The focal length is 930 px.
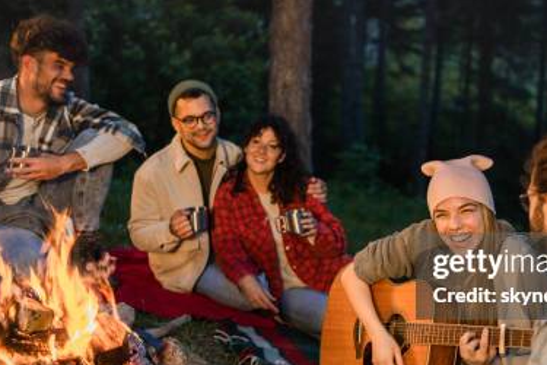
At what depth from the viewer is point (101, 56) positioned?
18216mm

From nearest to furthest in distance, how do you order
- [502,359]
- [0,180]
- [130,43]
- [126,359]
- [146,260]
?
[502,359] → [126,359] → [0,180] → [146,260] → [130,43]

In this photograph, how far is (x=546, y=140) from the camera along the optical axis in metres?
2.75

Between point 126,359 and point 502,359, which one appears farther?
point 126,359

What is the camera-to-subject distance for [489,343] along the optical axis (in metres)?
3.88

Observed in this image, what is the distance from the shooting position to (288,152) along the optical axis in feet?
20.8

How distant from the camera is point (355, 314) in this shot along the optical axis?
16.3 feet

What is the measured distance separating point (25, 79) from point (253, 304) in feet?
6.74

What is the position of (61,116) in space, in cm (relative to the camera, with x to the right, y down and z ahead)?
(-134, -42, 601)

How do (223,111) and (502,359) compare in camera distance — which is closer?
(502,359)

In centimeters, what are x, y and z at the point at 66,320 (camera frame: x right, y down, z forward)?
(-104, 69, 476)

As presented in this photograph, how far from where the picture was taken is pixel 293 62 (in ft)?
31.1

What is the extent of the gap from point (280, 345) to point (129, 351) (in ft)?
5.03

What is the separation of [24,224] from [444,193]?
2.72 m

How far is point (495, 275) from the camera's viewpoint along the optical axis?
4214 mm

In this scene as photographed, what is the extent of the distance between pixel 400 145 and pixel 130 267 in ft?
76.5

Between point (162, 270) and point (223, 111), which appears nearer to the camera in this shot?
point (162, 270)

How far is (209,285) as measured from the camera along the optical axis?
6.64 meters

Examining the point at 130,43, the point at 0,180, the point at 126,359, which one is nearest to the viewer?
the point at 126,359

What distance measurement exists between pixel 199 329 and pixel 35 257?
4.26 ft

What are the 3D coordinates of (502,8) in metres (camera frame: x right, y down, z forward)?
(7.44, -5.67, 29.77)

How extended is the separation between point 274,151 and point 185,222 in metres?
0.78

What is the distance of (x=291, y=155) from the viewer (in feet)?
20.9
